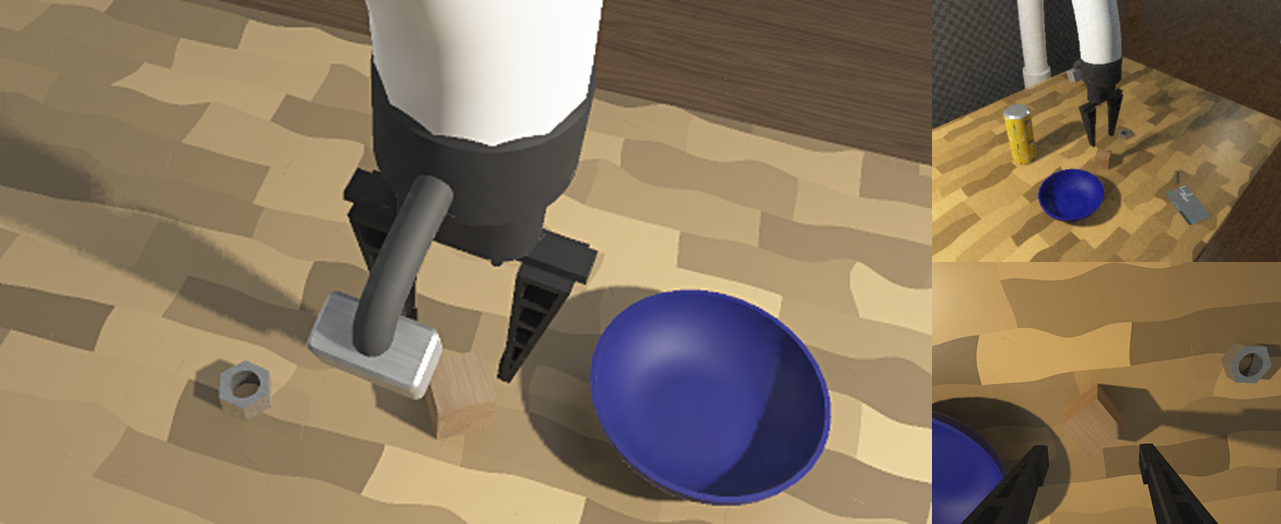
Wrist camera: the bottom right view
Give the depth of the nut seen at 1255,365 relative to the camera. 7.2 in
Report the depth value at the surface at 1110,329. 6.9 in
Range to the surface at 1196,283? 6.6 in
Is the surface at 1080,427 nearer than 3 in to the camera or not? No
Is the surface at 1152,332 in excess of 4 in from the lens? Yes
